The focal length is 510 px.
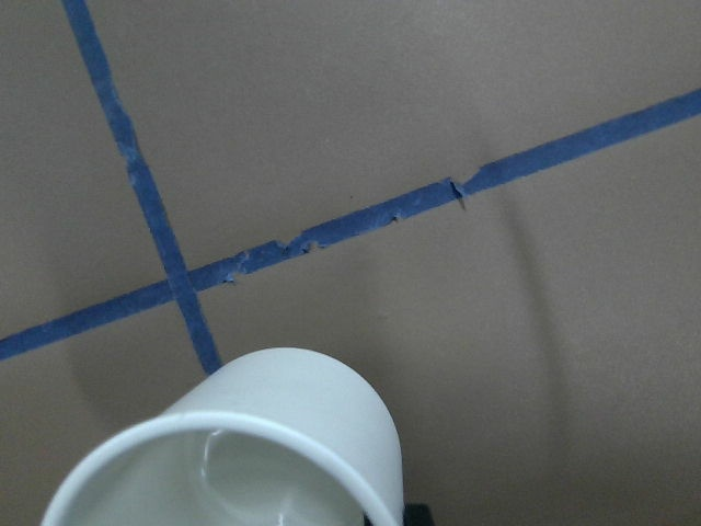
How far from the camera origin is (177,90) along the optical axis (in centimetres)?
21.5

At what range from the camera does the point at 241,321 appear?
221 millimetres

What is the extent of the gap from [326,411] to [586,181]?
141 mm

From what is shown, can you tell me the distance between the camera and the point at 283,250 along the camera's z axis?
217 millimetres

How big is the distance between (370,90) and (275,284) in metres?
0.091

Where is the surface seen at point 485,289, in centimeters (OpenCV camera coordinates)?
(5.6, 1.2, 21.1)

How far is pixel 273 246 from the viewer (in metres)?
0.217

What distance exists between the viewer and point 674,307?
20.6 cm

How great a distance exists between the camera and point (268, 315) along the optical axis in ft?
0.720

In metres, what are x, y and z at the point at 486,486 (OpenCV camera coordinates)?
(0.058, 0.097, 0.218)

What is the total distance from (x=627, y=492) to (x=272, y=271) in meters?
0.177

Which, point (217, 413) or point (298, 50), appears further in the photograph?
point (298, 50)

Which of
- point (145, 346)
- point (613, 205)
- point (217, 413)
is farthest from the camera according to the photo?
point (145, 346)

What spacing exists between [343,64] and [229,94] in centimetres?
5.0

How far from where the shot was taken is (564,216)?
0.206 m

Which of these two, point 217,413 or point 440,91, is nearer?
point 217,413

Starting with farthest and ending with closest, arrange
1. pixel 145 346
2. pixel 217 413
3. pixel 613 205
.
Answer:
pixel 145 346
pixel 613 205
pixel 217 413

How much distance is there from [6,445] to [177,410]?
163 millimetres

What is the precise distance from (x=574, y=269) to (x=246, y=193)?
140mm

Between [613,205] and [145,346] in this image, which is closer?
[613,205]

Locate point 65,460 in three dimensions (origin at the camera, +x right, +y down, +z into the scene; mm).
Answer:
(-133, 92, 234)

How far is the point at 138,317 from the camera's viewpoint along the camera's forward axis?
0.225 m

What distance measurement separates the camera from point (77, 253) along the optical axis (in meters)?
0.225
